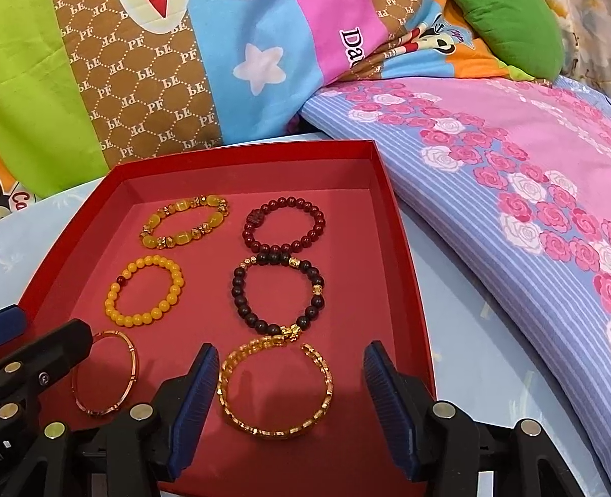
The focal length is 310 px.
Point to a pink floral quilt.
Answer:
(567, 185)

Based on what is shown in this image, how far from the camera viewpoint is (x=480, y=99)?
337 millimetres

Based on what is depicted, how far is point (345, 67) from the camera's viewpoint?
34.8 centimetres

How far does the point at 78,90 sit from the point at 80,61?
3.4 centimetres

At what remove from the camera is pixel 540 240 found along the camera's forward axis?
0.17 meters

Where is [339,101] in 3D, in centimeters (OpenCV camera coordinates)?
(4.0, -16.8, 33.1)

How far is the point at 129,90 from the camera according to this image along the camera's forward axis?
264 millimetres

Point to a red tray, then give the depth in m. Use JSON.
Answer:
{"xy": [413, 282], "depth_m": 0.134}

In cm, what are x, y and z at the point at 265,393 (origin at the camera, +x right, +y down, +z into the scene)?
(-2.0, 7.5, 15.0)

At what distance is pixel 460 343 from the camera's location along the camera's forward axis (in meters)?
0.16

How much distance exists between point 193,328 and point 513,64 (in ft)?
2.30

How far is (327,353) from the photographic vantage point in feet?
0.54

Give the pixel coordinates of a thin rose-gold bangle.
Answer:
(107, 373)

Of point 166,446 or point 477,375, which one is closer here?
point 166,446

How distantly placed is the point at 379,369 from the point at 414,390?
0.02 metres

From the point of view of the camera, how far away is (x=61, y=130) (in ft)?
0.86

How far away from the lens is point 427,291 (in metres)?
0.19

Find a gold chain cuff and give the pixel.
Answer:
(277, 390)

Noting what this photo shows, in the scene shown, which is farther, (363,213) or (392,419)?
(363,213)

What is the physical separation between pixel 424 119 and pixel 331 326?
0.773ft

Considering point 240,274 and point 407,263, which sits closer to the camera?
point 407,263
